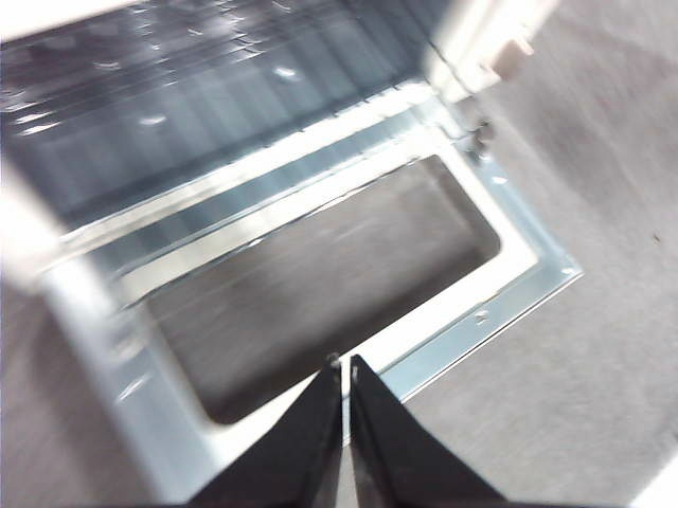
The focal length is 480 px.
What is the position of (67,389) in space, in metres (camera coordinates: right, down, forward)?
(-0.161, 0.078, 0.278)

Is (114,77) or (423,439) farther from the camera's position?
(114,77)

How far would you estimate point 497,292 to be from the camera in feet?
1.02

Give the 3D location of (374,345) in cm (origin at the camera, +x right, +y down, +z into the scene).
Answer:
(1.6, 5.4, 28.4)

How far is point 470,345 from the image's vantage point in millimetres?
293

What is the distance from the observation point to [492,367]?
1.109 feet

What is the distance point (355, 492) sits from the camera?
0.29 meters

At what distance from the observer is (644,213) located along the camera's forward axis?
1.363 feet

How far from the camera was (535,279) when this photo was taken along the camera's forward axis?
1.046ft

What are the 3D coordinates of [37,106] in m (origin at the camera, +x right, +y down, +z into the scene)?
(-0.194, -0.093, 0.304)

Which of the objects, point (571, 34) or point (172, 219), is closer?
point (172, 219)

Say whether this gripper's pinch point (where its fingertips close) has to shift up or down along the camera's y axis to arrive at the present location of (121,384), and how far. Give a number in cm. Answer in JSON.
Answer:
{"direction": "down", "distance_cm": 4.1}

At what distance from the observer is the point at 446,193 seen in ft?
1.24

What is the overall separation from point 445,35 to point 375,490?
27.8 cm

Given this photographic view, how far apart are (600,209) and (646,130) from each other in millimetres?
110

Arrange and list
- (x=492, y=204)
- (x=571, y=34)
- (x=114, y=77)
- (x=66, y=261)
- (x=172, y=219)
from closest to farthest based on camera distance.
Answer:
(x=66, y=261)
(x=172, y=219)
(x=114, y=77)
(x=492, y=204)
(x=571, y=34)

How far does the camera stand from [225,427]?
254 millimetres

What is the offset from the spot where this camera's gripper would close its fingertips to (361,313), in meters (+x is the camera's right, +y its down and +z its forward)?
(0.010, 0.014, 0.198)

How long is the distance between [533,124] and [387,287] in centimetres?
20.8

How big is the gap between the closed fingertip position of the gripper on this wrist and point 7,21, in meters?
0.14

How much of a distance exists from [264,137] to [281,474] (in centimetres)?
28.5

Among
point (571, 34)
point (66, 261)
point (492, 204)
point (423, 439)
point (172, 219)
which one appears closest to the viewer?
point (423, 439)

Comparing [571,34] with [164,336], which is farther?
[571,34]

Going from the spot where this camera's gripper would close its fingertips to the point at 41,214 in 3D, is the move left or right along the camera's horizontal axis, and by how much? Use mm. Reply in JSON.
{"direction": "left", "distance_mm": 136}

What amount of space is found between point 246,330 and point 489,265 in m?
0.17

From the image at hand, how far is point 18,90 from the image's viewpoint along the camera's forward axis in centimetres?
30.4

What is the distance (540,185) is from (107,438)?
1.185 feet
